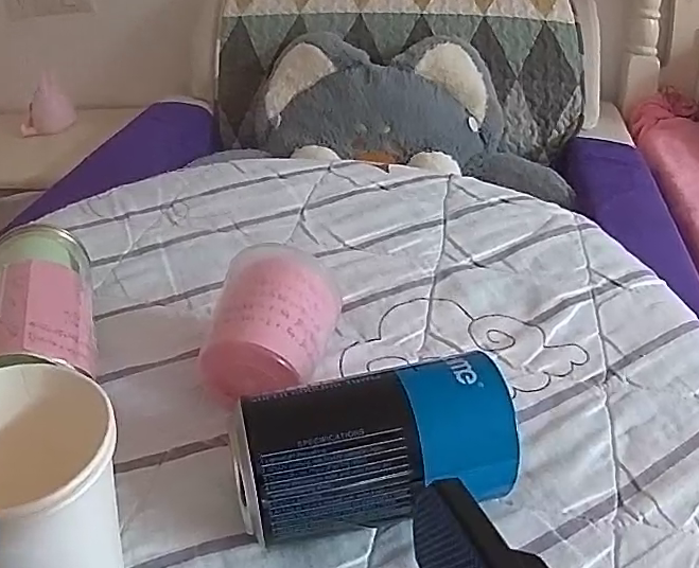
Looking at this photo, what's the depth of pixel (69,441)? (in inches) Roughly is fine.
Approximately 8 inches.
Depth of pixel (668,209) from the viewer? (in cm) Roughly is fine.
Approximately 90 centimeters.
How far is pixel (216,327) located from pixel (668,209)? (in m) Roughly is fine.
Approximately 0.82 meters.
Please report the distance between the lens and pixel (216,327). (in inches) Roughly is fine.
Approximately 12 inches.
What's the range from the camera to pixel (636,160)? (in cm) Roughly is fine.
Approximately 97 centimeters.
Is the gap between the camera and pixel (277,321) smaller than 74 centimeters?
Yes.
